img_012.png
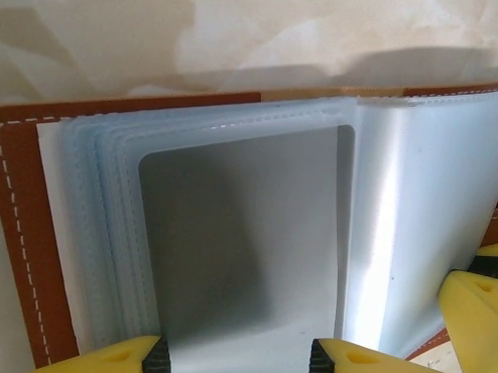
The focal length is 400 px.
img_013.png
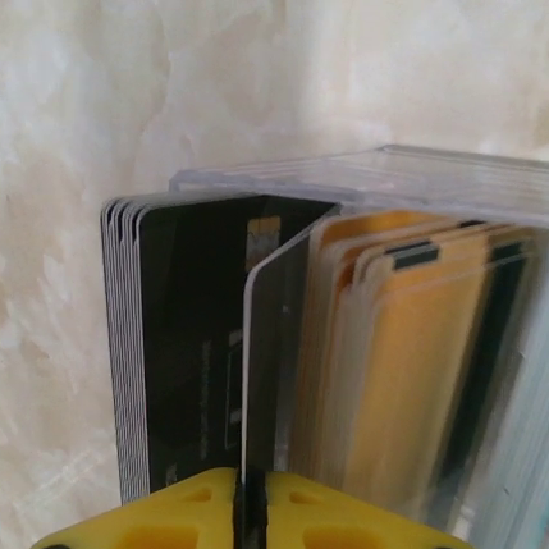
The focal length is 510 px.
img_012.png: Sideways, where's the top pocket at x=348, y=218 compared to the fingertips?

3.0cm to the right or so.

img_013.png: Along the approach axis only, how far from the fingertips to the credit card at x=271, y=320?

The credit card at x=271, y=320: 0.5cm.

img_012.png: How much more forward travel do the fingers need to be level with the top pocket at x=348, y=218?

2.8cm or so.

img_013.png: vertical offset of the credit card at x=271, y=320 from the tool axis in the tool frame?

Moving 3.4cm up aligns it.

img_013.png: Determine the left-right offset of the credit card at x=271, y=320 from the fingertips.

It comes to 0.3cm to the right.

